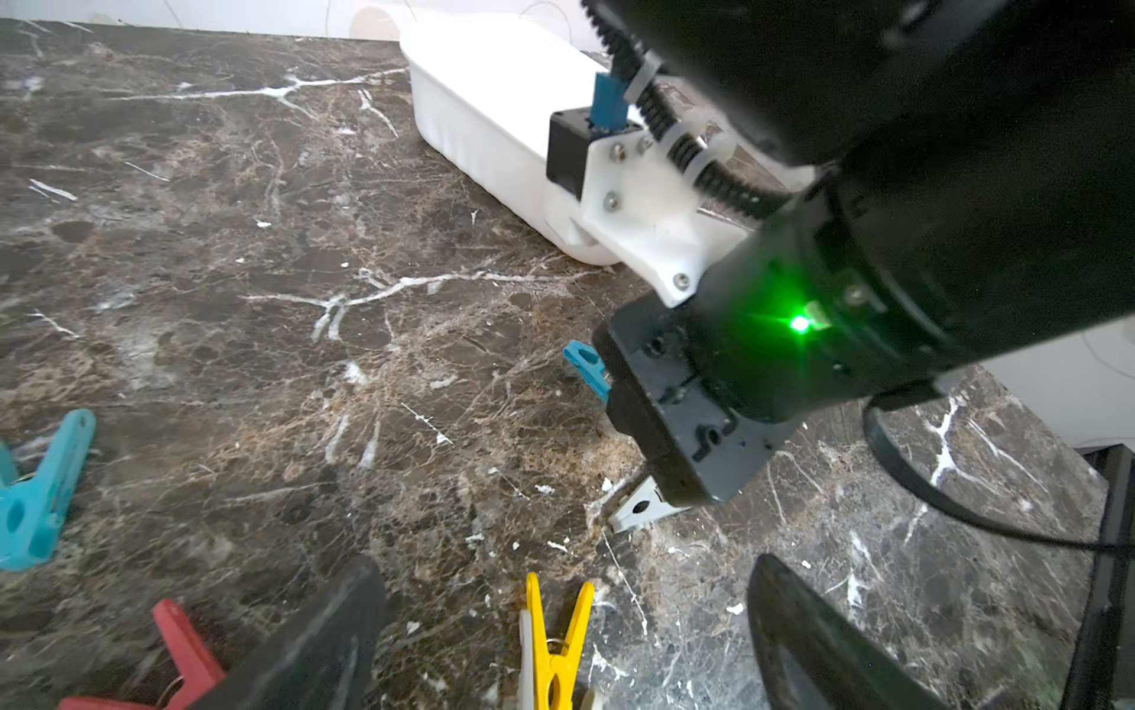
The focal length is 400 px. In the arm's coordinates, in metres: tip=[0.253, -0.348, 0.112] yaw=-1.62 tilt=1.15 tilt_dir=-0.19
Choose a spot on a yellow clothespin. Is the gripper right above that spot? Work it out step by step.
Yellow clothespin: pixel (555, 668)
Where the gripper would land: (493, 625)
Error right in the picture ≈ 0.025 m
Error up in the picture ≈ -0.015 m
Picture right, in the arm's axes = (cos(yaw), sin(yaw)) = (cos(-1.62), sin(-1.62)) = (-0.049, -0.999)
Picture up, in the arm's axes = (-sin(yaw), cos(yaw)) = (0.999, -0.049)
Move = error right · picture right + error up · picture up = 0.025 · (-0.049, -0.999) + (-0.015) · (0.999, -0.049) = (-0.016, -0.024) m
Goal = tip + move = (0.253, -0.348) + (-0.016, -0.024) = (0.237, -0.372) m
Length of the move = √((-0.016)² + (-0.024)²) = 0.029 m
Lined up (within 0.02 m)? 0.029 ≥ 0.02, so no
